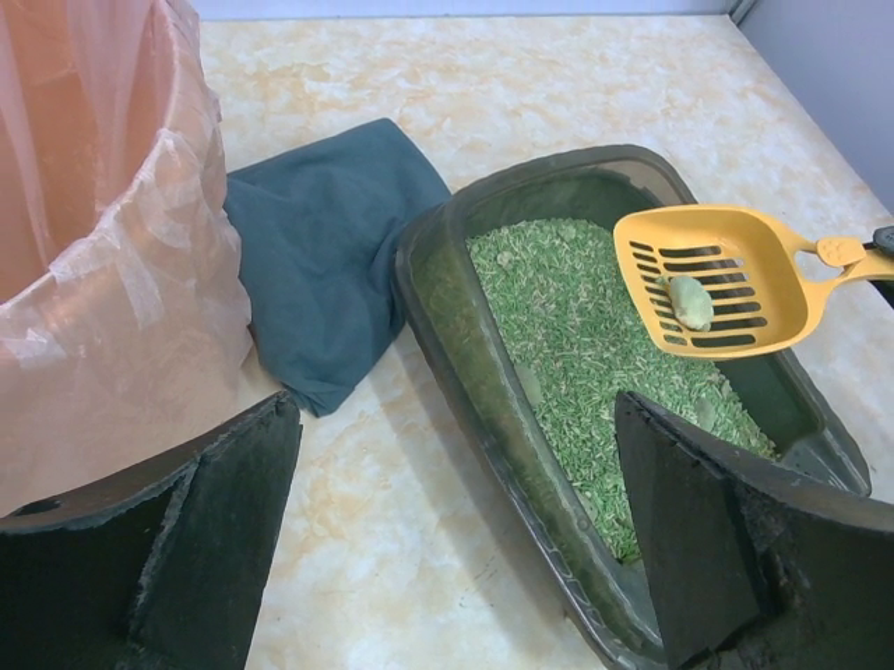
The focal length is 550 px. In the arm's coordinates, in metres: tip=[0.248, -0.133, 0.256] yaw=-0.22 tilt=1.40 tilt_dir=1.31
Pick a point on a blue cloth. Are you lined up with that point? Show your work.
Blue cloth: pixel (321, 212)
Where the gripper would land, going straight down: (374, 547)
Gap right in the picture ≈ -0.061 m
Gap up in the picture ≈ 0.229 m
Picture right, in the arm's axes = (cos(yaw), sin(yaw)) = (cos(-0.22), sin(-0.22)) = (0.976, -0.218)
Picture up, in the arm's axes = (-sin(yaw), cos(yaw)) = (0.218, 0.976)
Move = gap right · picture right + gap up · picture up = -0.061 · (0.976, -0.218) + 0.229 · (0.218, 0.976) = (-0.010, 0.237) m
Goal = tip + move = (0.248, -0.133) + (-0.010, 0.237) = (0.238, 0.104) m
Distance to move = √((-0.010)² + 0.237²) = 0.237 m
Lined up (within 0.02 m)? 0.237 ≥ 0.02, so no
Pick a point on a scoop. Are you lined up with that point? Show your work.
Scoop: pixel (736, 250)
Where the gripper would land, going straight down: (374, 547)
Gap right in the picture ≈ 0.205 m
Gap up in the picture ≈ 0.165 m
Picture right, in the arm's axes = (cos(yaw), sin(yaw)) = (cos(-0.22), sin(-0.22)) = (0.976, -0.218)
Picture up, in the arm's axes = (-sin(yaw), cos(yaw)) = (0.218, 0.976)
Move = gap right · picture right + gap up · picture up = 0.205 · (0.976, -0.218) + 0.165 · (0.218, 0.976) = (0.236, 0.116) m
Goal = tip + move = (0.248, -0.133) + (0.236, 0.116) = (0.484, -0.017) m
Distance to move = √(0.236² + 0.116²) = 0.263 m
Lined up (within 0.02 m)? 0.263 ≥ 0.02, so no
